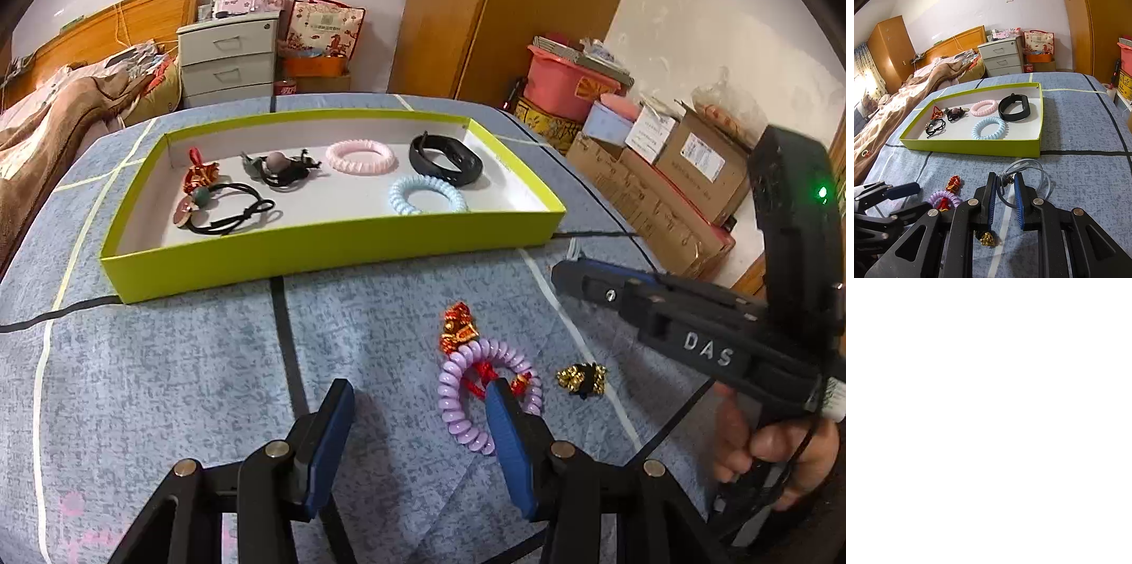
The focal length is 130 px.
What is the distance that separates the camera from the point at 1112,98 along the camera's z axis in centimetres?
62.2

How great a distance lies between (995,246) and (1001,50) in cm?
137.0

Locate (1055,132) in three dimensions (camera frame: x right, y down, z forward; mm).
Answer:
(86, -10, 169)

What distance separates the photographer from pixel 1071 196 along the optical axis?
106 millimetres

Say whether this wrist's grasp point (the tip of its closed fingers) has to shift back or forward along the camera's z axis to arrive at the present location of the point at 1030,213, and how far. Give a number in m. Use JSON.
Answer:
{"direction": "back", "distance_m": 0.059}

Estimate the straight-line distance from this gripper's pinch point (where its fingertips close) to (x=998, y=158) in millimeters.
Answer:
44

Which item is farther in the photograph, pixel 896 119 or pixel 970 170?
pixel 896 119

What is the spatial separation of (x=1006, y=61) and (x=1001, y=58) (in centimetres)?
6.5

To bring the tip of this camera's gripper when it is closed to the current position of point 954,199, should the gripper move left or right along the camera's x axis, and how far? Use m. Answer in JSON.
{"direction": "left", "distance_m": 0.056}

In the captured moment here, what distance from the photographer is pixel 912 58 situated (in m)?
1.73

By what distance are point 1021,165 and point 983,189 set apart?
6.5 centimetres

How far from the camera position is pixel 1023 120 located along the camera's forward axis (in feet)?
0.67

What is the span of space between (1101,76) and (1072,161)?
989 mm

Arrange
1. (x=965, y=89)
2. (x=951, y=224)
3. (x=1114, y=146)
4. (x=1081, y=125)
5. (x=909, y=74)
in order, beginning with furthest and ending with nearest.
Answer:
(x=909, y=74) → (x=965, y=89) → (x=1081, y=125) → (x=1114, y=146) → (x=951, y=224)

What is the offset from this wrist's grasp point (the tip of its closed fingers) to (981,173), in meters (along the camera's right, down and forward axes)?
(-0.027, 0.002, 0.032)

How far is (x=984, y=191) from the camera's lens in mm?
91

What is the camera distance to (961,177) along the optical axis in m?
0.16

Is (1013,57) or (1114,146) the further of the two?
(1013,57)

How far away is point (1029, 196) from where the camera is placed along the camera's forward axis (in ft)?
0.27

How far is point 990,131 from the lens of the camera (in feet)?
0.68

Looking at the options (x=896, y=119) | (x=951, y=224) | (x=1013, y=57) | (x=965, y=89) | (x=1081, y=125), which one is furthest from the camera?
(x=1013, y=57)

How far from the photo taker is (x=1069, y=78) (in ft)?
0.87

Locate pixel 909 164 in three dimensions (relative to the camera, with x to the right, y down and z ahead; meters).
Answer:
(-0.163, 0.047, 0.215)

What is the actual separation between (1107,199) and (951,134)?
9.88 inches

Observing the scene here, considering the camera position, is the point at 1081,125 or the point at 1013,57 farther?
the point at 1013,57

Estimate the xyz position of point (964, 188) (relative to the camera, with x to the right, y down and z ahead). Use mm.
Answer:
(-36, 60, 151)

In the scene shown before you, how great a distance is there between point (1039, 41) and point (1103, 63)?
817mm
